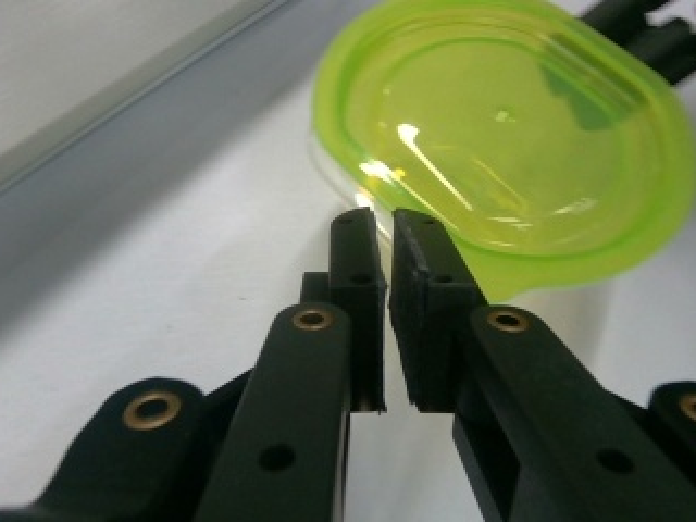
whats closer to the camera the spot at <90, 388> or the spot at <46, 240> The spot at <90, 388>.
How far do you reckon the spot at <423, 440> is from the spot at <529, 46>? 130 mm.
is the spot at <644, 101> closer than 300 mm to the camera Yep.
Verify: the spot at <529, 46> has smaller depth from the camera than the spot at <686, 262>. Yep.
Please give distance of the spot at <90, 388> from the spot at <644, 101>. 183 mm.
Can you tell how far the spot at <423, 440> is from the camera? 143 mm.
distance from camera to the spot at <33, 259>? 150 mm.
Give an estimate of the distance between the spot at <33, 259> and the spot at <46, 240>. 8 mm.
